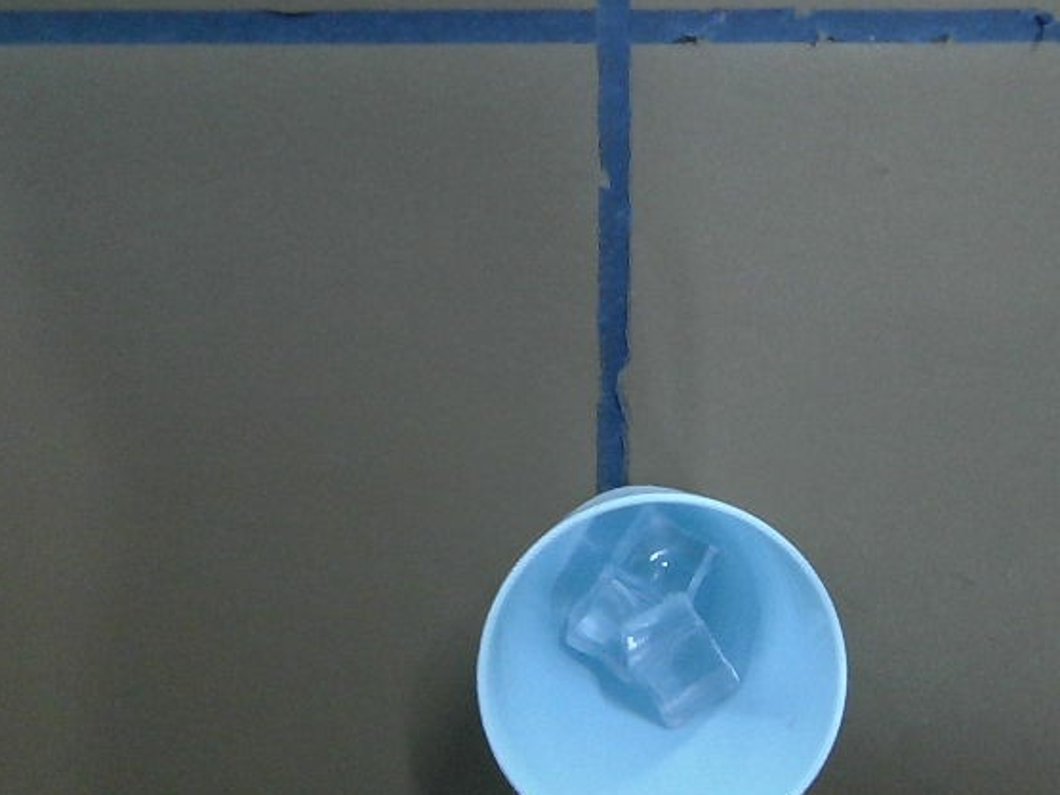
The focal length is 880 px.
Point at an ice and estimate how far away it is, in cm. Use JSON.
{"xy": [675, 662], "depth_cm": 25.4}
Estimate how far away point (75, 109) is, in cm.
25.8
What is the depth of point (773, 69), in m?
0.259
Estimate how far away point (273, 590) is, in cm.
26.4
